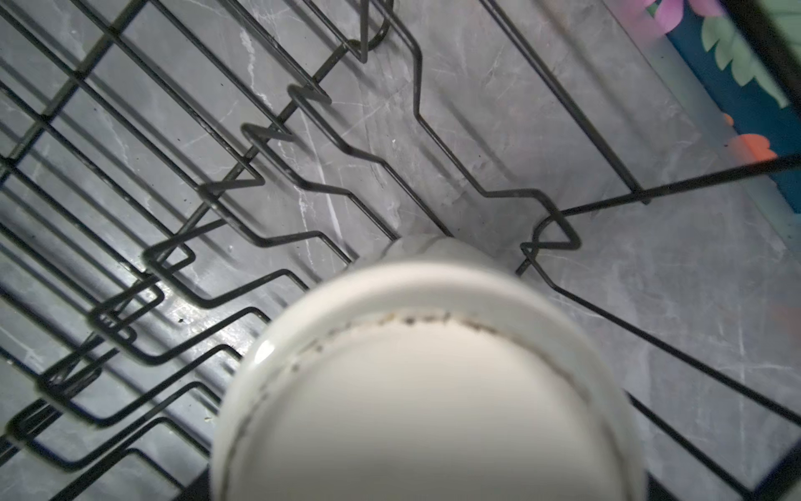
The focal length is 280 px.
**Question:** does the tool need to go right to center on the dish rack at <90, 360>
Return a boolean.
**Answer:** False

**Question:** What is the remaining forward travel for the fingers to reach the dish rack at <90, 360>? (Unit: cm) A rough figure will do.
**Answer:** 6 cm

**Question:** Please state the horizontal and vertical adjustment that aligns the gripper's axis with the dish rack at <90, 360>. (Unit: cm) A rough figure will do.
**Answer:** Left 19 cm / down 5 cm

